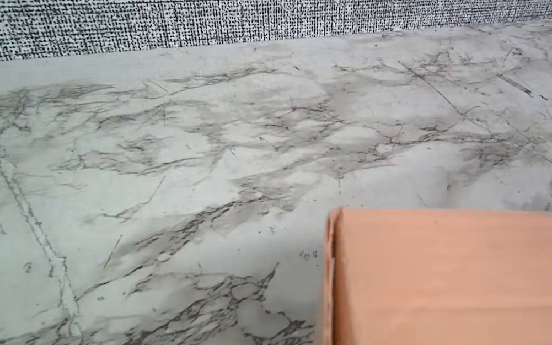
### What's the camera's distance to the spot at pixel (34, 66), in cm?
35.9 centimetres

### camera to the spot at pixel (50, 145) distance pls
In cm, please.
27.8 centimetres

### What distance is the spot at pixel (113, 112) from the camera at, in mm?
310 millimetres

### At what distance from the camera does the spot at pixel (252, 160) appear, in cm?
26.7 centimetres

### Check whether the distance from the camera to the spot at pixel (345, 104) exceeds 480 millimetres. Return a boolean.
False

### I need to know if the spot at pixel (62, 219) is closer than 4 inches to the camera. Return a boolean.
False

